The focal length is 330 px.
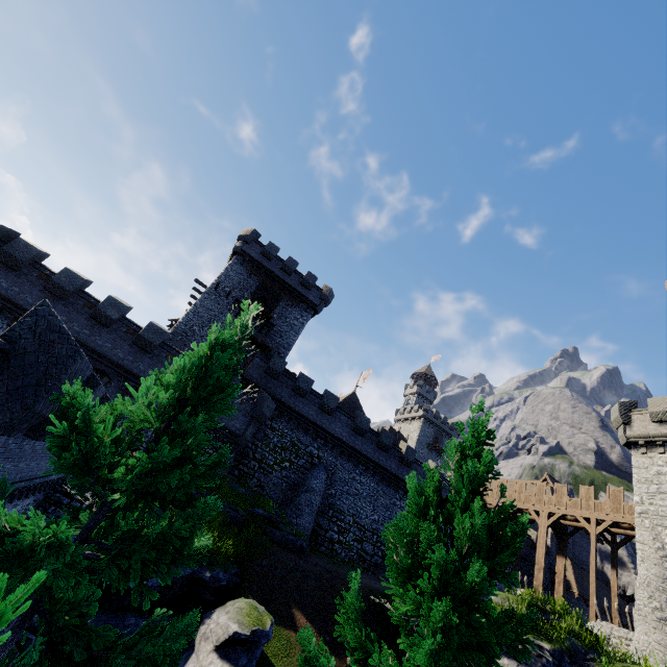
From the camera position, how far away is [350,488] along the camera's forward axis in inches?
1181

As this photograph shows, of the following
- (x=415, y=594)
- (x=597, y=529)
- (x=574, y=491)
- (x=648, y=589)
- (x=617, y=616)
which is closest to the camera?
(x=415, y=594)

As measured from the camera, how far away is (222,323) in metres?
30.9

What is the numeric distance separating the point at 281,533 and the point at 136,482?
739 inches

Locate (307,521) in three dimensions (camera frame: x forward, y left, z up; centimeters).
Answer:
(2583, 198, -1457)

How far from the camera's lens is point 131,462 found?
5.27 m

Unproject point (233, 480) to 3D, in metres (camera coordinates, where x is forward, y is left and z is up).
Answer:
(23.02, 6.87, -10.18)

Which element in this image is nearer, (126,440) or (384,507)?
(126,440)

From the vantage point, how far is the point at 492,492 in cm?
3519

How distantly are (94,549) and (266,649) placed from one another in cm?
1086

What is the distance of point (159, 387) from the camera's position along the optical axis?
21.4ft

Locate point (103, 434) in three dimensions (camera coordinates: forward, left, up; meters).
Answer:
(5.20, 3.58, -1.57)

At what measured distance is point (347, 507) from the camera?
2933 cm

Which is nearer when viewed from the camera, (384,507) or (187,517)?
(187,517)

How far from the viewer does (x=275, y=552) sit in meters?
18.7

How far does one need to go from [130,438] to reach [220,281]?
2515 centimetres

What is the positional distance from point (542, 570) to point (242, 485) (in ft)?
83.7

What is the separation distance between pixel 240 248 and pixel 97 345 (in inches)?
642

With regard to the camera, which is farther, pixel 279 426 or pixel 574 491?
pixel 574 491

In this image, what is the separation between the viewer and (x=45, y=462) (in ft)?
37.4

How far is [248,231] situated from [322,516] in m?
27.7

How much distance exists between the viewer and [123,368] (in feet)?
71.2

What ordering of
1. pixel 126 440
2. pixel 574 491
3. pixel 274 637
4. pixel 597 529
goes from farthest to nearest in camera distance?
pixel 574 491, pixel 597 529, pixel 274 637, pixel 126 440
